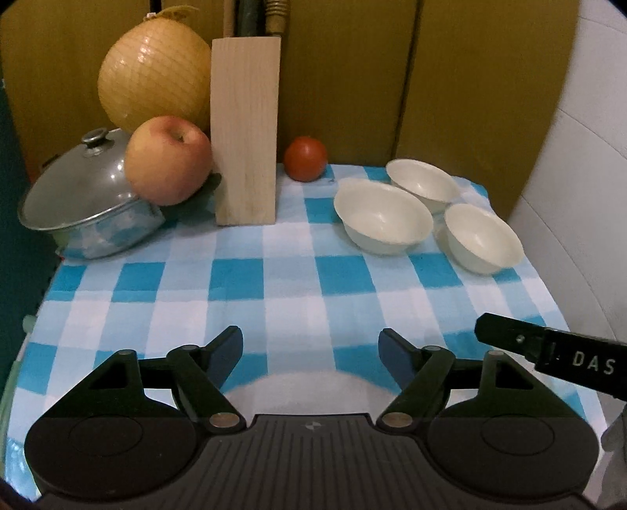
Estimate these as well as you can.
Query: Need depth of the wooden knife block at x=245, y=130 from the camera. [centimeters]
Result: Its depth is about 27.8 cm.
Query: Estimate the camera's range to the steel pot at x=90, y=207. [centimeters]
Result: It's about 30.3 cm away.
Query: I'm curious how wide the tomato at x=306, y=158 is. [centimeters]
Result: About 6.4 cm.
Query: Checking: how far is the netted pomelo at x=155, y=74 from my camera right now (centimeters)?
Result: The netted pomelo at x=155, y=74 sits about 21.4 cm away.
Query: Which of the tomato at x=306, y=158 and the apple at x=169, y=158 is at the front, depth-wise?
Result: Closer: the apple
